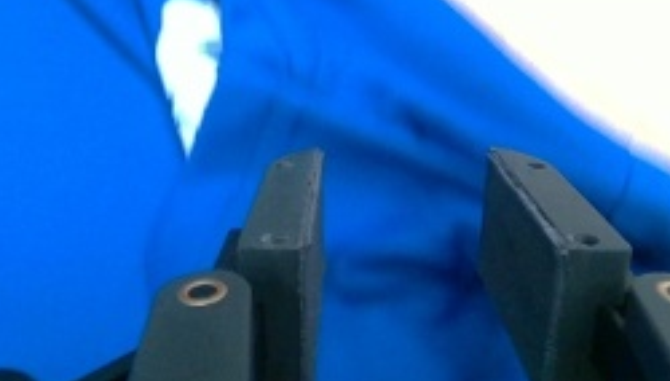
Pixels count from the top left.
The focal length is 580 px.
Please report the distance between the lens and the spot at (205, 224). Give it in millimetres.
136 millimetres
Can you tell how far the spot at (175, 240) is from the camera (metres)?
0.133 metres
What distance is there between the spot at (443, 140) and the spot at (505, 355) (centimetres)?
5.6 centimetres
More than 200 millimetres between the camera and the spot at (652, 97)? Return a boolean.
False
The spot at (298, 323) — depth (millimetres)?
77 millimetres
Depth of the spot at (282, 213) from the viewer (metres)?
0.083 metres
